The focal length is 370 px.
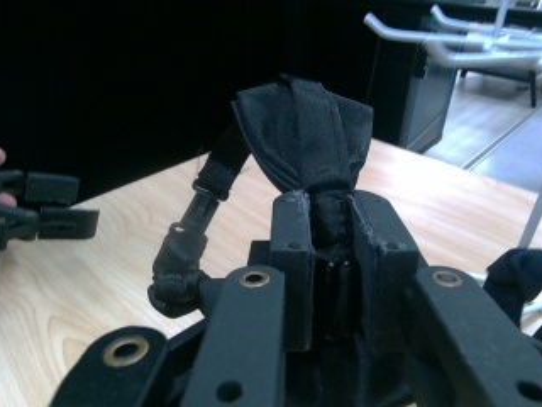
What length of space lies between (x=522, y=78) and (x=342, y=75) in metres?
2.549

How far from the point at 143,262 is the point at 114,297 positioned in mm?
44

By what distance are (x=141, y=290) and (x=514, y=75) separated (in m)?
3.739

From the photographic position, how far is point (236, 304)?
64 mm

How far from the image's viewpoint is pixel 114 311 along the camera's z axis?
296 mm

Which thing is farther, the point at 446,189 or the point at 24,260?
the point at 446,189

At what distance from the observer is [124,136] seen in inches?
44.15

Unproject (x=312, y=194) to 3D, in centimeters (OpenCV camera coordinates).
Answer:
(1.2, -0.3, 10.8)

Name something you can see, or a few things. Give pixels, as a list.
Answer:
- black bow tie (305, 134)
- strap (199, 211)

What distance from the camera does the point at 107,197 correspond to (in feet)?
1.434

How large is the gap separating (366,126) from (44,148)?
1.049 meters

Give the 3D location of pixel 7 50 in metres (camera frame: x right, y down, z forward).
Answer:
(-0.572, -0.335, 0.845)

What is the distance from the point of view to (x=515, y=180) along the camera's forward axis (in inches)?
69.47

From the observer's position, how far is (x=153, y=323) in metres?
0.284

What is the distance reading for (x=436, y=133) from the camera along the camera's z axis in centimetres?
194.9

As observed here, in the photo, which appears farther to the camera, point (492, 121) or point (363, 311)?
point (492, 121)

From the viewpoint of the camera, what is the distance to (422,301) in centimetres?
6.5

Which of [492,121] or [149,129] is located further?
[492,121]
